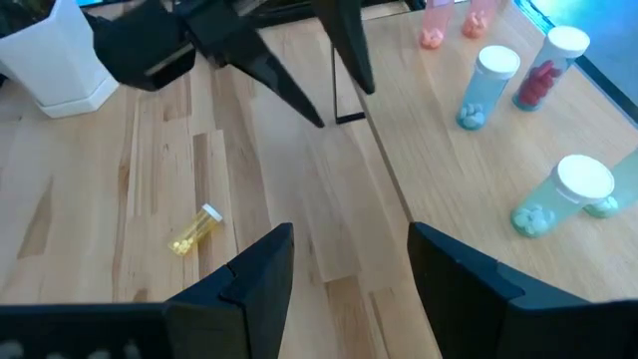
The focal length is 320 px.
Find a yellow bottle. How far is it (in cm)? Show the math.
Position in the image: (206, 219)
Edges: (173, 251), (214, 210)
Apparent size = sqrt((214 - 173)^2 + (251 - 210)^2) = 58 px
True size ≈ 6.6 cm
Distance = focal length * true size / apparent size = 320 * 6.6 / 58 = 36.4 cm
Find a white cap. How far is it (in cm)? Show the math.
Position in the image: (496, 60)
Edges: (479, 52), (515, 70)
Apparent size = sqrt((515 - 479)^2 + (70 - 52)^2) = 40 px
True size ≈ 2.6 cm
Distance = focal length * true size / apparent size = 320 * 2.6 / 40 = 20.8 cm
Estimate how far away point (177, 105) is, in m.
0.49
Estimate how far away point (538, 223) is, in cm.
20.3
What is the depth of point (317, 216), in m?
0.39
